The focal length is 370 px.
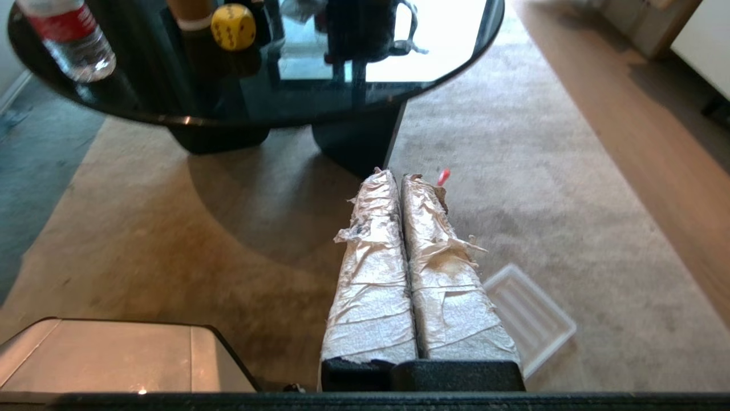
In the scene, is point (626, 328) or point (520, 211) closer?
point (626, 328)

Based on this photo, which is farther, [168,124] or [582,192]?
[582,192]

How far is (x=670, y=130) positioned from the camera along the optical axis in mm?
1135

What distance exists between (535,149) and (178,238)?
0.989 meters

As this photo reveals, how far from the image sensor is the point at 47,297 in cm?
78.0

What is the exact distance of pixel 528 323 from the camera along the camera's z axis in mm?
755

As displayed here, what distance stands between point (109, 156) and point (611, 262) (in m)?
1.339

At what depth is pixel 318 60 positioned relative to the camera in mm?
574

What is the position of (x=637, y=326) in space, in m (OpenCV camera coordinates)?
(0.561, 0.243, 0.755)

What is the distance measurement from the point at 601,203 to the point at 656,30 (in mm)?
910

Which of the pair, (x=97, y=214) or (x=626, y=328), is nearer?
(x=626, y=328)

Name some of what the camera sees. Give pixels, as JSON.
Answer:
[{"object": "ribbed clear lid", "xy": [527, 316]}]

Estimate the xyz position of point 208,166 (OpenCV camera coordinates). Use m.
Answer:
(-0.440, -0.118, 1.016)

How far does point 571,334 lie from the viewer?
0.744 meters

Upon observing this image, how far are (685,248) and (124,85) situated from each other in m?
1.192

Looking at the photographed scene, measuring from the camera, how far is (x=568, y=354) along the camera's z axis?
721 mm

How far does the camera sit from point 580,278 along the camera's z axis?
2.681 ft

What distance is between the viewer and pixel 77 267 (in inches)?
32.39
